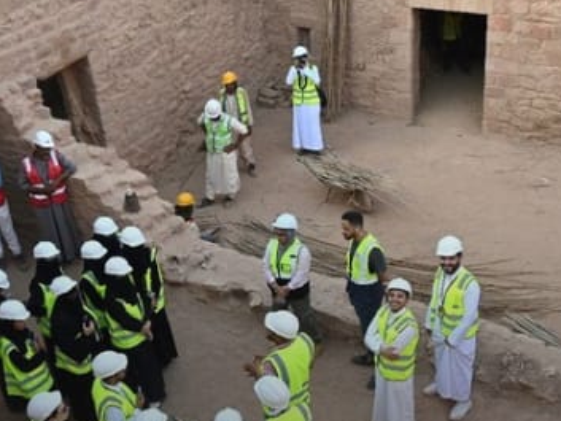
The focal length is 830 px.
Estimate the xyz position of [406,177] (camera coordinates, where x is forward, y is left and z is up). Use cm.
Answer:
(1188, -179, 47)

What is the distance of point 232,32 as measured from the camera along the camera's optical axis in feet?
44.0

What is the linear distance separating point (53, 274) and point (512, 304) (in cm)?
470

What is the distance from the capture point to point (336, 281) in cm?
835

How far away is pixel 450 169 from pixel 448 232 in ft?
5.93

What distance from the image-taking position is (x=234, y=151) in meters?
11.3

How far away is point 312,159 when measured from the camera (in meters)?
12.1

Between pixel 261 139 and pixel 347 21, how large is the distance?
228 cm

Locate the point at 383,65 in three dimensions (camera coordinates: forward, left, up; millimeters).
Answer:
(13245, -1632, 2278)

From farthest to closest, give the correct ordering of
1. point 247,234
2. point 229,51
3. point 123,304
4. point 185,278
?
1. point 229,51
2. point 247,234
3. point 185,278
4. point 123,304

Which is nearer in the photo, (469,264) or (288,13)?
(469,264)

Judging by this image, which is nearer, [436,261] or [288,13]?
[436,261]

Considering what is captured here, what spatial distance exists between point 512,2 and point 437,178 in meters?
2.68

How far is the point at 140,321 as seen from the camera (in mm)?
6850

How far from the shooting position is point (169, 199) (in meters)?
11.8

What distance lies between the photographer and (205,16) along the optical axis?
12.7 meters

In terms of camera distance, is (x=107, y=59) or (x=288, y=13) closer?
(x=107, y=59)

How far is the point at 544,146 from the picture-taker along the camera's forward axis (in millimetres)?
12325

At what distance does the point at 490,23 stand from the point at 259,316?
244 inches

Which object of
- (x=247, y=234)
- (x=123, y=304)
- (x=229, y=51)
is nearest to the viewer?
(x=123, y=304)

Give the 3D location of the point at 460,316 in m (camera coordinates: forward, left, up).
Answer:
(6.49, -1.41, -0.83)

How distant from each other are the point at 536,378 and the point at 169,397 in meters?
3.16

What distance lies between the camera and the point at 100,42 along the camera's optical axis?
1073 cm
